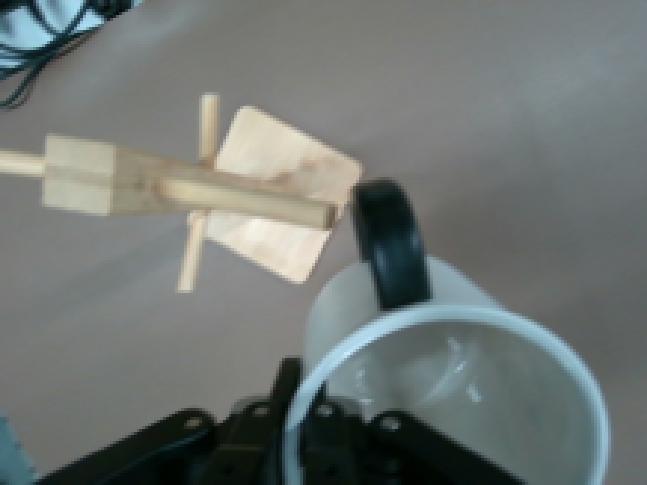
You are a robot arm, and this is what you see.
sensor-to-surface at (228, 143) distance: 18 inches
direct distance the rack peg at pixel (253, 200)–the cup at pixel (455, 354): 5 inches
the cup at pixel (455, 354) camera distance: 8 inches
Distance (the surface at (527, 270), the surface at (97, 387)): 22 inches
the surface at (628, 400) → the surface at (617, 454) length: 3 inches
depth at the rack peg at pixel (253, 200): 6 inches
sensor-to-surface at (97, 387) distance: 20 inches
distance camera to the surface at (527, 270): 18 inches
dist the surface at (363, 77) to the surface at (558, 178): 10 inches
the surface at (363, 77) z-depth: 18 inches
